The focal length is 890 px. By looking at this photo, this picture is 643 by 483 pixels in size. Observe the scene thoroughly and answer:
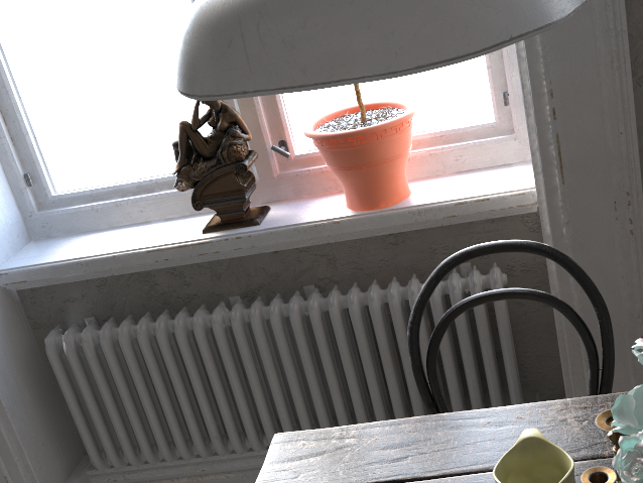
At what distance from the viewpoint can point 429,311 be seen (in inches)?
86.8

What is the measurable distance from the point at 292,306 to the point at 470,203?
49cm

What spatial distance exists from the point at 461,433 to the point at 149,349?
1027mm

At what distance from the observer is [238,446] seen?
91.9 inches

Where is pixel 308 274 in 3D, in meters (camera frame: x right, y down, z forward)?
(-0.03, 0.08, 2.23)

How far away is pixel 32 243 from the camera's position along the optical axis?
8.09 ft

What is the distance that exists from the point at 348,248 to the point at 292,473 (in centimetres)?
79

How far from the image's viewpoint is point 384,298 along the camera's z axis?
2133 mm

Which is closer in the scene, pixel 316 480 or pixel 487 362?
pixel 316 480

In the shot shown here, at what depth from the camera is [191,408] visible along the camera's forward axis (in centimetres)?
232

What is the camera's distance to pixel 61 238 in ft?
8.03

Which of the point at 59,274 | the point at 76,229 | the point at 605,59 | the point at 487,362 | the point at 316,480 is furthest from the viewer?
the point at 76,229

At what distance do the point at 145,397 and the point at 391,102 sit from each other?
0.97 metres

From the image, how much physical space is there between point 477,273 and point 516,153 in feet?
1.08

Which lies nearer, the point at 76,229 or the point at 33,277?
the point at 33,277

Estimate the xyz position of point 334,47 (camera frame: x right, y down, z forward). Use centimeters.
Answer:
(1, -14, 66)

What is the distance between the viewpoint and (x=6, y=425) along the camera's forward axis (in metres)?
2.28

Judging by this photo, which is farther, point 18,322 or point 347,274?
point 18,322

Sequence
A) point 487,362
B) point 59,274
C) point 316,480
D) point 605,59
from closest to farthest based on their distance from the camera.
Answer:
point 316,480
point 605,59
point 487,362
point 59,274

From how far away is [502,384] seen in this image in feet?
7.38

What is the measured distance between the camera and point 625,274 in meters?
1.82

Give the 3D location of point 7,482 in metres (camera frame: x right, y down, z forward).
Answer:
(-0.78, 0.61, 2.32)

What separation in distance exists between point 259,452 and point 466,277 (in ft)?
2.42
